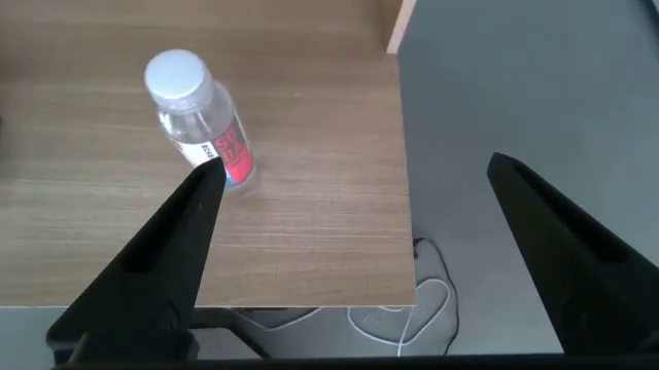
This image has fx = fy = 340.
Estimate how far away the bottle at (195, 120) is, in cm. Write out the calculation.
Actual span ≈ 5.3 cm
Edges: (165, 132), (233, 106)
Span in pixels = √((233 - 165)² + (132 - 106)²) = 73 px
Distance = focal length × actual span / span in pixels = 340 × 5.3 / 73 = 24.7 cm
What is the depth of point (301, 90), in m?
0.447
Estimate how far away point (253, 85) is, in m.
0.444
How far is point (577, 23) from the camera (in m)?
1.558
